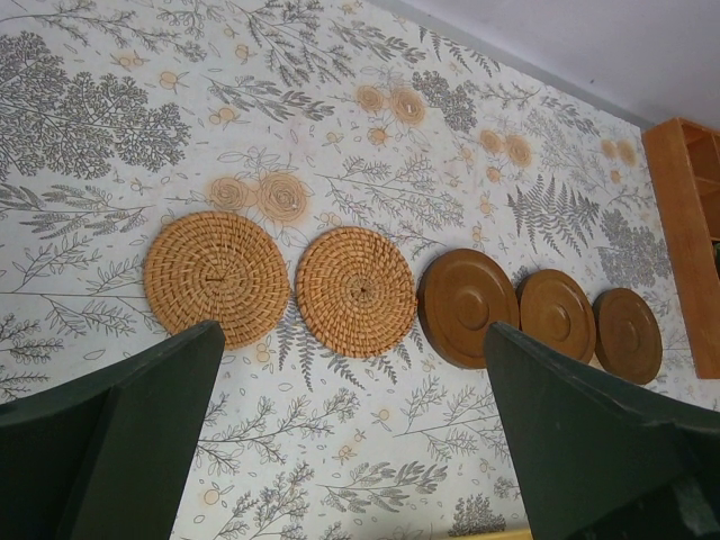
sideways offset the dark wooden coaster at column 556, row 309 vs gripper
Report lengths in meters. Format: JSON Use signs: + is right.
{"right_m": 0.203}

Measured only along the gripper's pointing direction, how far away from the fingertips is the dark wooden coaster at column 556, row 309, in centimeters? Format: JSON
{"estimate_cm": 17.8}

